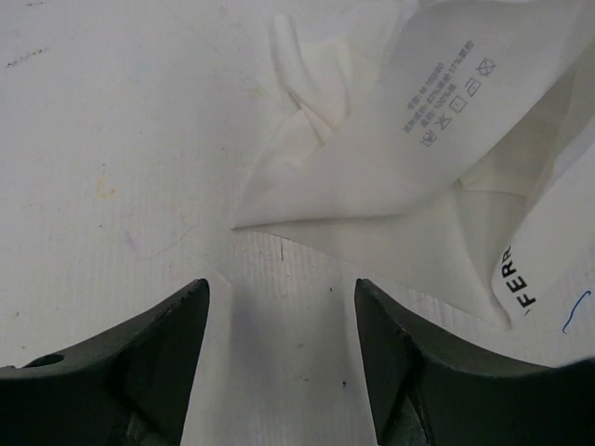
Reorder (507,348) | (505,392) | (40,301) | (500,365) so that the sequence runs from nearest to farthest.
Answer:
(505,392) → (500,365) → (507,348) → (40,301)

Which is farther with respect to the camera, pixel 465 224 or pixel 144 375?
pixel 465 224

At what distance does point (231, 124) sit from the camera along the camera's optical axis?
0.196m

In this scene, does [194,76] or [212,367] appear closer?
[212,367]

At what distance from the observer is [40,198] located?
0.198 metres

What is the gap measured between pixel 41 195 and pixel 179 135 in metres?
0.084

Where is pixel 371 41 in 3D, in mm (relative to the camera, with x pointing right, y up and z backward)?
(37, 102, -199)

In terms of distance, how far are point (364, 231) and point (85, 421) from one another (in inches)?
5.49

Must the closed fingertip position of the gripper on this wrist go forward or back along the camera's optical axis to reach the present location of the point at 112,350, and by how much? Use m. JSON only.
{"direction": "back", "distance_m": 0.070}

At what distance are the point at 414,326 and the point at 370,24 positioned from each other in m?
0.175

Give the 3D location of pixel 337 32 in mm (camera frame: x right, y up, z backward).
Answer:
(19, 109, -202)

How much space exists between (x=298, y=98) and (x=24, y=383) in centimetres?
17.7

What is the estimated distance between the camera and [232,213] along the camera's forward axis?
18.7 cm

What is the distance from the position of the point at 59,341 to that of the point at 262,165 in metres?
0.137

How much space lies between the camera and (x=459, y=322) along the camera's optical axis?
168 mm

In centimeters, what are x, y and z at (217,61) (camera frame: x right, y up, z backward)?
(-4.9, 9.3, -20.5)

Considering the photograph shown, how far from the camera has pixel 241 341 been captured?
175mm

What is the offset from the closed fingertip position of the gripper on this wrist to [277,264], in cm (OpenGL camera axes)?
(-0.5, 0.5, -3.2)

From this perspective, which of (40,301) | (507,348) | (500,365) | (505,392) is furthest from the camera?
(40,301)

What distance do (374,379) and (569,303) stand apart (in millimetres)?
113

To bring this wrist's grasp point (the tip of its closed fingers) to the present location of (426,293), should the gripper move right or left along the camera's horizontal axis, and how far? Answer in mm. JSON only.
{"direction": "right", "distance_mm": 66}

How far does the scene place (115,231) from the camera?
0.191 meters

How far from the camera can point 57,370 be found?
6.2cm

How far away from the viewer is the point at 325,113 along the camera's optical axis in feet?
0.633

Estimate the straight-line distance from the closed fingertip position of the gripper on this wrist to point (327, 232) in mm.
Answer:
44

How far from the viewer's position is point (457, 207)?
178 mm
